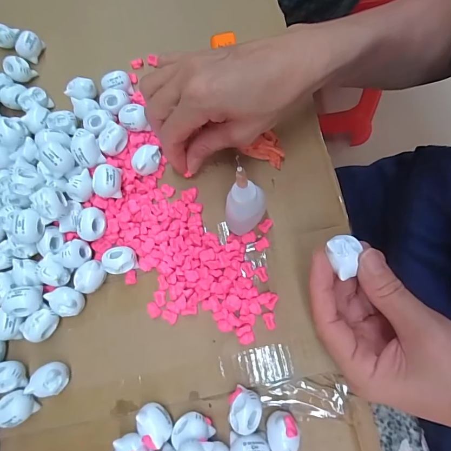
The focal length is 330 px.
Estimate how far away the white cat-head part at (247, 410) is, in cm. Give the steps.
Endpoints: (241, 385), (241, 435)
Physical size: about 3.3 cm
Size in the image = 435 - 385 = 50 px
Distance from the camera = focal length * physical size / size in the image = 330 * 3.3 / 50 = 21.8 cm
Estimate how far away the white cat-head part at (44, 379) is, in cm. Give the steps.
Endpoints: (29, 379), (70, 379)
Physical size: about 2.9 cm
Size in the image = 70 - 29 = 41 px
Distance from the camera = focal length * physical size / size in the image = 330 * 2.9 / 41 = 23.3 cm
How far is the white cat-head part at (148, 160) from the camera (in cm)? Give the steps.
Endpoints: (146, 144), (146, 175)
Physical size: about 2.5 cm
Size in the image = 175 - 144 = 31 px
Distance from the camera = focal length * physical size / size in the image = 330 * 2.5 / 31 = 26.6 cm
